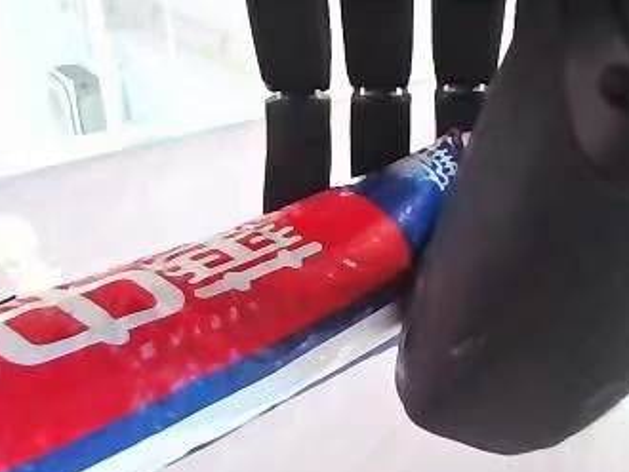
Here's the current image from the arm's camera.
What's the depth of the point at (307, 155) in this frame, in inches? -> The point at (307, 155) has a depth from the camera of 5.4 in.
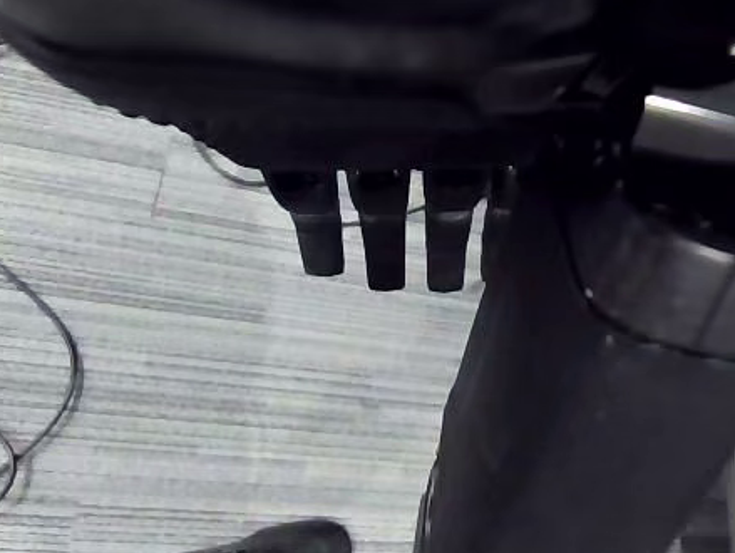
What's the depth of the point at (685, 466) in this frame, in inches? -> The point at (685, 466) has a depth from the camera of 2.4 in.
